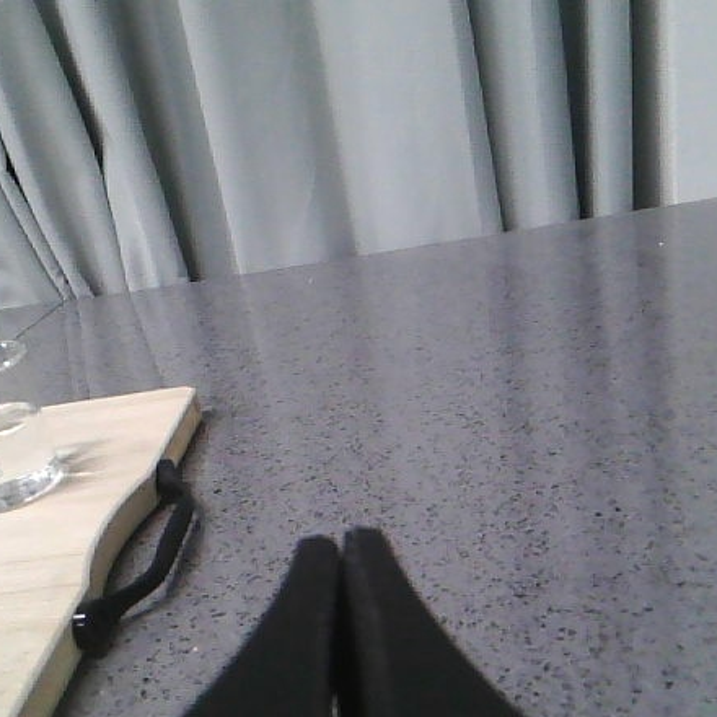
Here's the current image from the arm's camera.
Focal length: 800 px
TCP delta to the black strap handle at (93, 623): Left: 3.2 in; down: 3.7 in; forward: 4.5 in
